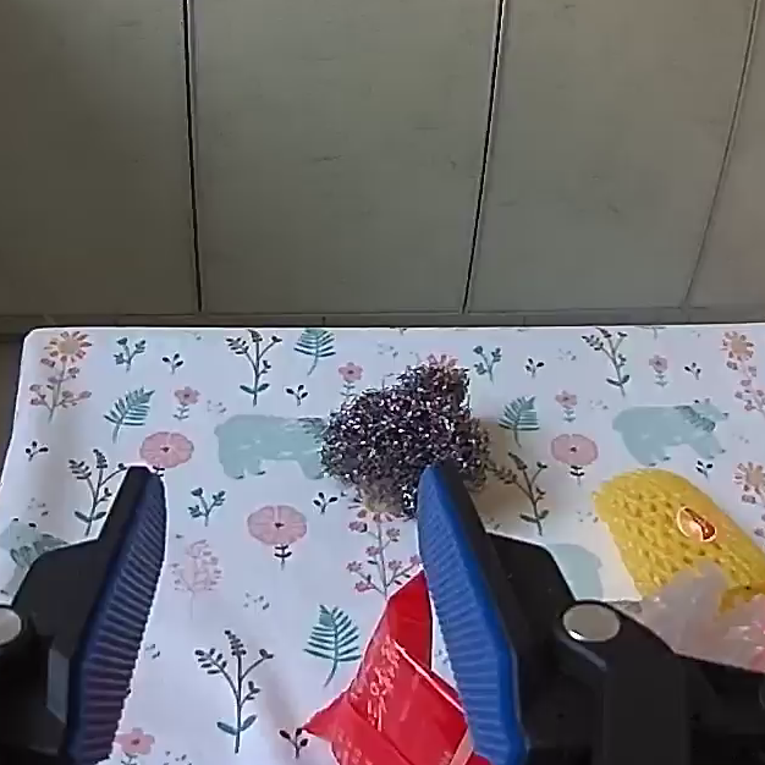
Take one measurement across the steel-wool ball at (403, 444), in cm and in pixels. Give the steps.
Real size ≈ 6.1 cm
Edge pixels: (330, 475), (472, 415)
Size in pixels = √((472 − 330)² + (475 − 415)²) = 154 px
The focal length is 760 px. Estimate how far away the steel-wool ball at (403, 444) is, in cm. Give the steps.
Distance from the camera = focal length × real size ÷ size in pixels = 760 × 6.1 ÷ 154 = 30.1 cm
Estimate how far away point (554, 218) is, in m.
1.060
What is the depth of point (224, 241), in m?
1.058
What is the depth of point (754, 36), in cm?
90.0
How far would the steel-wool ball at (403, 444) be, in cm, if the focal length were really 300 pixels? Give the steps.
Distance from the camera = focal length × real size ÷ size in pixels = 300 × 6.1 ÷ 154 = 11.9 cm
